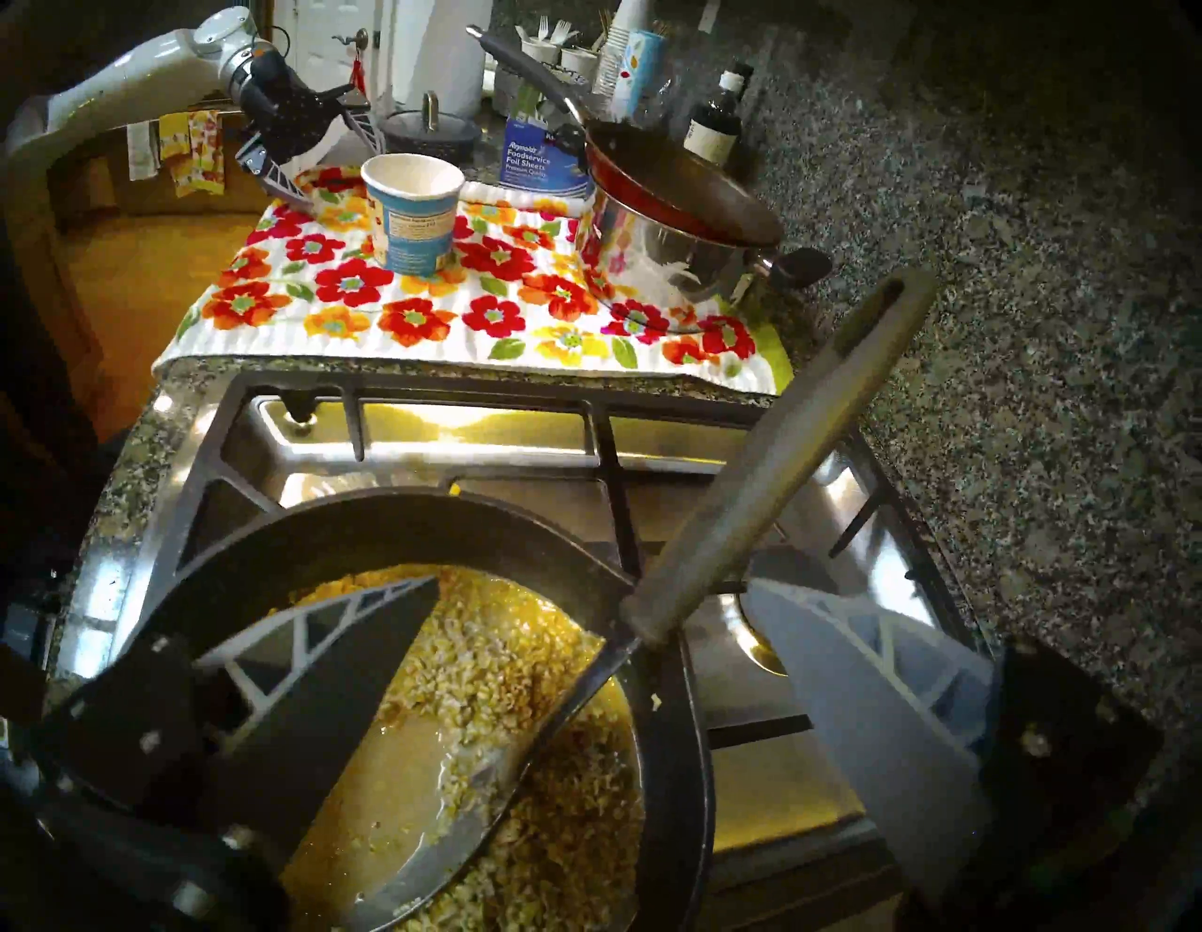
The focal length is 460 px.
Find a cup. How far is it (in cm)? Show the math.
Position in the image: (394, 173)
Edges: (370, 205), (453, 223)
Apparent span = √((453 − 370)² + (223 − 205)²) = 85 px
Actual span ≈ 7.2 cm
Depth = focal length × actual span / apparent span = 460 × 7.2 / 85 = 39.0 cm
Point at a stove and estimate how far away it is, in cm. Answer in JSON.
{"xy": [611, 464], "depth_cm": 28.9}
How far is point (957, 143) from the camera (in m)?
0.326
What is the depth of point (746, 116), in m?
0.664
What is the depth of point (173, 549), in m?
0.185
